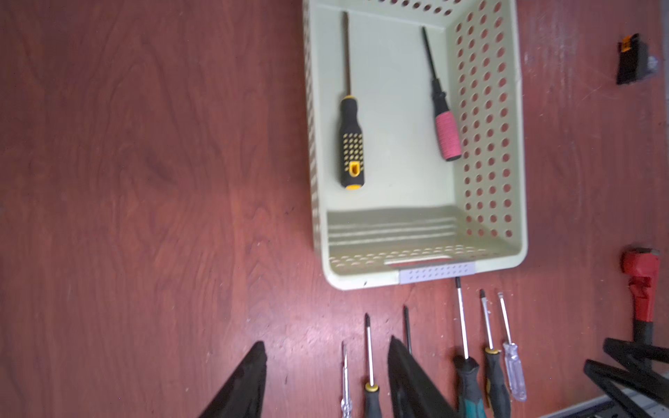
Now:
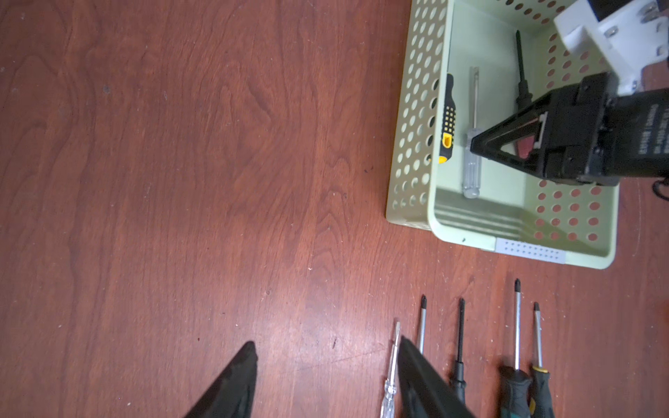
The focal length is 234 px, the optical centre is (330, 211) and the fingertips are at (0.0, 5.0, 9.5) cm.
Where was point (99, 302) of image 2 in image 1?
[48, 405]
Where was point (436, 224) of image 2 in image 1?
[333, 278]
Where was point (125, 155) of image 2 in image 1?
[38, 265]
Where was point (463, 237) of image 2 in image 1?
[364, 280]
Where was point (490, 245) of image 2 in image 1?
[394, 279]
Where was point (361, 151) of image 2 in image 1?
[278, 195]
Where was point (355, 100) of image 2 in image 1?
[262, 146]
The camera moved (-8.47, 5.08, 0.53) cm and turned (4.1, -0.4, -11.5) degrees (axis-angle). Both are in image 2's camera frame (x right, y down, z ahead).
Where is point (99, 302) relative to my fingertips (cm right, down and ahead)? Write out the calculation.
In image 1: (48, 405)
Lens distortion: small
Without the rotation = (48, 405) rotated by (-4.1, 0.4, 11.5) degrees = (0, 368)
Disparity in x = 0 − 99 = -99 px
Pixels from centre = 0 − 330 = -330 px
Depth = (focal length × move right − pixels from centre × move ahead) ÷ disparity = (234 × (-8.47) − (-330) × 0.53) ÷ (-99) = (-1981.98 − (-174.9)) ÷ (-99) = -1807.08 ÷ (-99) = 18.3 cm
Right of the camera ≈ -18.1 cm
Down from the camera ≈ 6.6 cm
From the fingertips = (right, down, depth) − fingertips = (-18.1, 6.6, 18.3) − (0.0, 5.0, 9.5) = (-18.1, 1.6, 8.8) cm
If I closed now, would that point be between the fingertips? no
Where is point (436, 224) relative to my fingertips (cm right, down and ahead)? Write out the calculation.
In image 1: (333, 278)
Lens distortion: small
Without the rotation = (333, 278) rotated by (-4.1, 0.4, 11.5) degrees = (319, 296)
Disparity in x = 319 − 436 = -117 px
Pixels from centre = 319 − 330 = -11 px
Depth = (focal length × move right − pixels from centre × move ahead) ÷ disparity = (234 × (-8.47) − (-11) × 0.53) ÷ (-117) = (-1981.98 − (-5.83)) ÷ (-117) = -1976.15 ÷ (-117) = 16.9 cm
Right of the camera = (x − centre x) × depth ÷ focal length = (436 − 330) × 16.9 ÷ 234 = 7.7 cm
Down from the camera = (y − centre y) × depth ÷ focal length = (224 − 211) × 16.9 ÷ 234 = 0.9 cm
From the fingertips = (right, down, depth) − fingertips = (7.7, 0.9, 16.9) − (0.0, 5.0, 9.5) = (7.7, -4.1, 7.4) cm
If I closed now, would that point be between the fingertips? no
